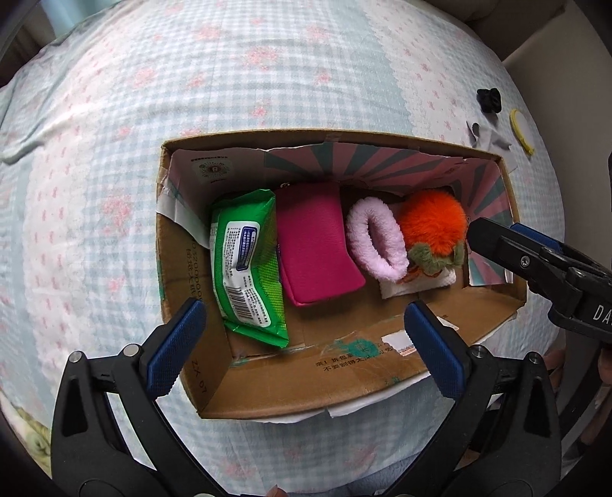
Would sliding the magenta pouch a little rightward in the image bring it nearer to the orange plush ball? Yes.
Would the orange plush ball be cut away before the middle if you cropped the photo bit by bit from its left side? No.
